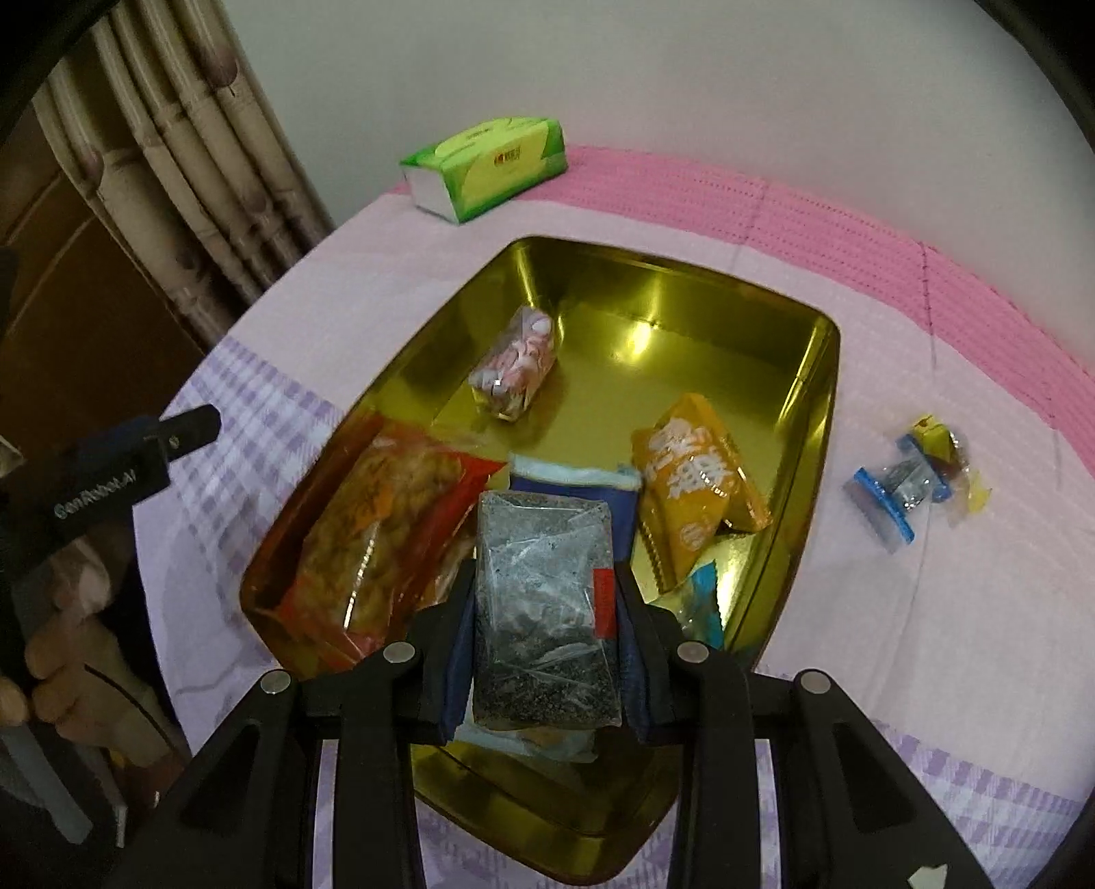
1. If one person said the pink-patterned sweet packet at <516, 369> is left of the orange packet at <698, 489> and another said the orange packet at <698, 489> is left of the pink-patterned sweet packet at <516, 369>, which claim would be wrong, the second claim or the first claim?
the second claim
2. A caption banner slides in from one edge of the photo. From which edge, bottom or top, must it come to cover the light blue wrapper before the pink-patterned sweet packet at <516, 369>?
bottom
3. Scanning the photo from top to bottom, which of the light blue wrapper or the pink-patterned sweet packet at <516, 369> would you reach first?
the pink-patterned sweet packet
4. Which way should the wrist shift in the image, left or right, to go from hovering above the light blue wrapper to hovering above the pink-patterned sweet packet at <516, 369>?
left
